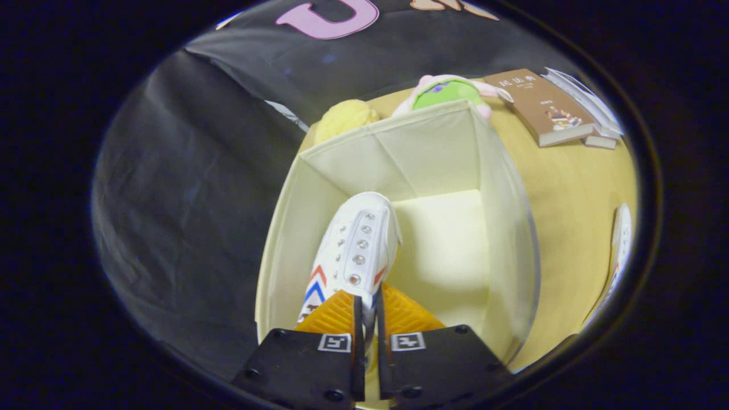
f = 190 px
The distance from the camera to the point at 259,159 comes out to 60 cm.
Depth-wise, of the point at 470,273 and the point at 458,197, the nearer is the point at 470,273.
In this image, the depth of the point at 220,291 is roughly 39 cm.
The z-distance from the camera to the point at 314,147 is 20 cm.
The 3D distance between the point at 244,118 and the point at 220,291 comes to 72 cm.
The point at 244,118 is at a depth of 53 cm.
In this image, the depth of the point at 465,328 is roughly 6 cm.
